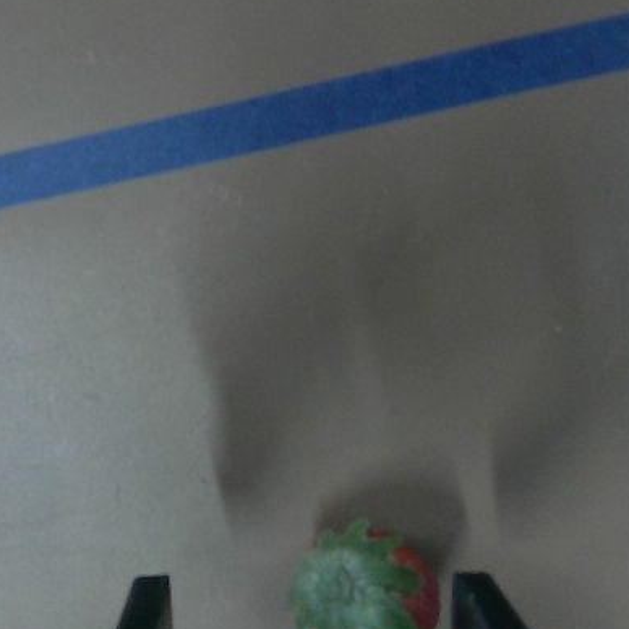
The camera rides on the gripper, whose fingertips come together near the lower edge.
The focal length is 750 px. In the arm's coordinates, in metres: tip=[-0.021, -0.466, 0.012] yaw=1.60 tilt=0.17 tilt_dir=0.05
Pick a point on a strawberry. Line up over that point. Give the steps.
Strawberry: at (365, 592)
Going straight down, the gripper lands at: (311, 613)
Offset right in the image: about 0.011 m
Offset up in the image: about 0.007 m
Image right, in the arm's axes = (cos(yaw), sin(yaw)) = (cos(1.60), sin(1.60)) = (-0.029, 1.000)
Image up, in the arm's axes = (-sin(yaw), cos(yaw)) = (-1.000, -0.029)
Move = offset right * image right + offset up * image up = 0.011 * (-0.029, 1.000) + 0.007 * (-1.000, -0.029) = (-0.007, 0.011) m
New position = tip + move = (-0.021, -0.466) + (-0.007, 0.011) = (-0.028, -0.455) m
Length of the move = sqrt((-0.007)^2 + 0.011^2) = 0.013 m
Lined up before the move (within 0.02 m)? 0.013 < 0.02, so yes
